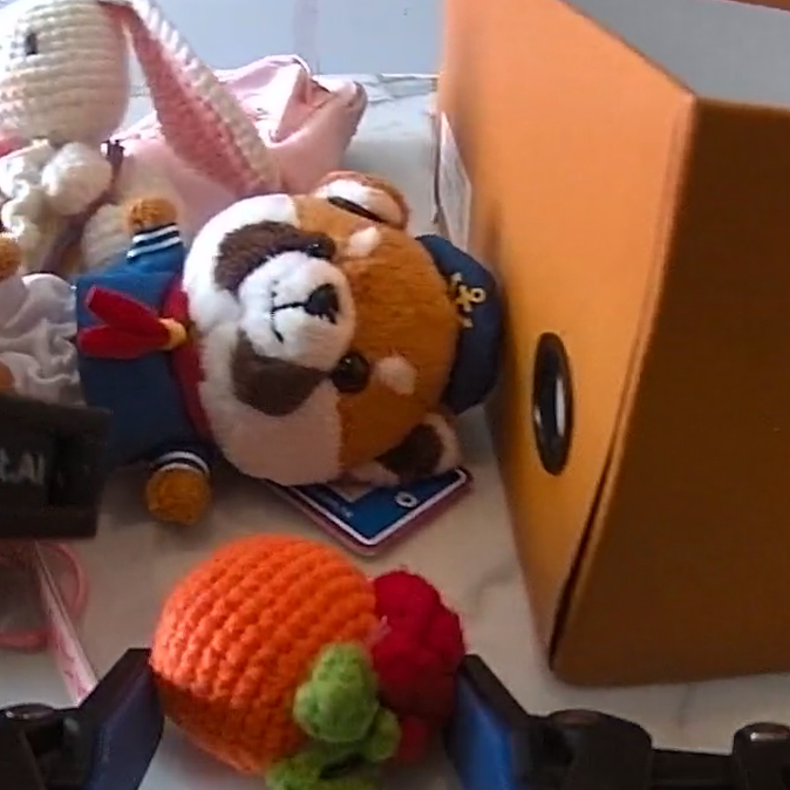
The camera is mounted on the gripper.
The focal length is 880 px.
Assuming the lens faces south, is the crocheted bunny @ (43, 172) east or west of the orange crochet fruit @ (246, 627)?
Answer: east
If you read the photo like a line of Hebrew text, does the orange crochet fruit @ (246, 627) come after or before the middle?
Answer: after
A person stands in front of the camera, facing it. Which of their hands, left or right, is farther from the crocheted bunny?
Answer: left
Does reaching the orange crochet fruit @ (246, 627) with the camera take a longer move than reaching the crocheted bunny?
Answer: no
